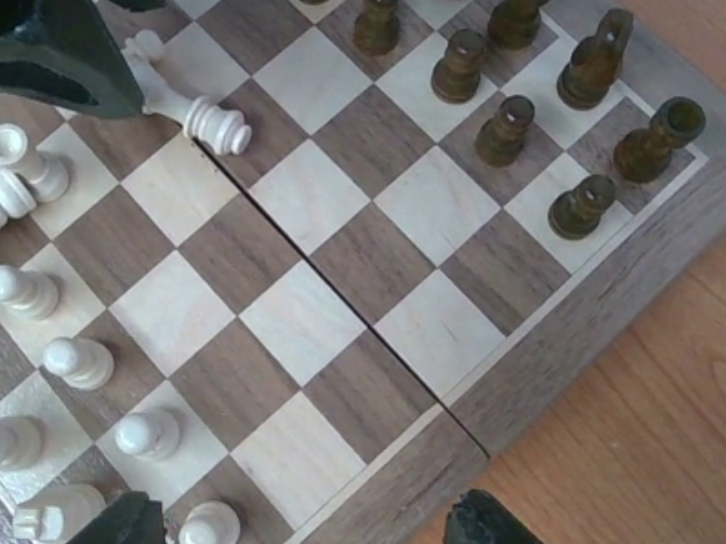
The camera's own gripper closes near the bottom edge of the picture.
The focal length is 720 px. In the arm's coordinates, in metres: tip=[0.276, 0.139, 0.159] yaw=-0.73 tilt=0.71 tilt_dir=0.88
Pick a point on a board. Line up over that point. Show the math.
Board: pixel (377, 301)
Where the gripper would land: (315, 494)
Gap right in the image ≈ 0.018 m
Gap up in the image ≈ 0.059 m
Image right, in the arm's axes = (cos(yaw), sin(yaw)) = (cos(-0.73), sin(-0.73)) = (0.745, -0.667)
Image up, in the arm's axes = (-sin(yaw), cos(yaw)) = (0.667, 0.745)
Move = gap right × image right + gap up × image up = 0.018 × (0.745, -0.667) + 0.059 × (0.667, 0.745) = (0.053, 0.032) m
Goal = tip + move = (0.276, 0.139) + (0.053, 0.032) = (0.329, 0.171) m
Distance to move = √(0.053² + 0.032²) = 0.062 m
Lined up already (within 0.02 m)? 0.062 ≥ 0.02, so no
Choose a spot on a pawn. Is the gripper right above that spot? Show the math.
Pawn: pixel (575, 213)
Where the gripper would land: (315, 494)
Gap right in the image ≈ 0.078 m
Gap up in the image ≈ 0.083 m
Image right, in the arm's axes = (cos(yaw), sin(yaw)) = (cos(-0.73), sin(-0.73)) = (0.745, -0.667)
Image up, in the arm's axes = (-sin(yaw), cos(yaw)) = (0.667, 0.745)
Move = gap right × image right + gap up × image up = 0.078 × (0.745, -0.667) + 0.083 × (0.667, 0.745) = (0.113, 0.010) m
Goal = tip + move = (0.276, 0.139) + (0.113, 0.010) = (0.389, 0.149) m
Distance to move = √(0.113² + 0.010²) = 0.113 m
Lined up (within 0.02 m)? 0.113 ≥ 0.02, so no
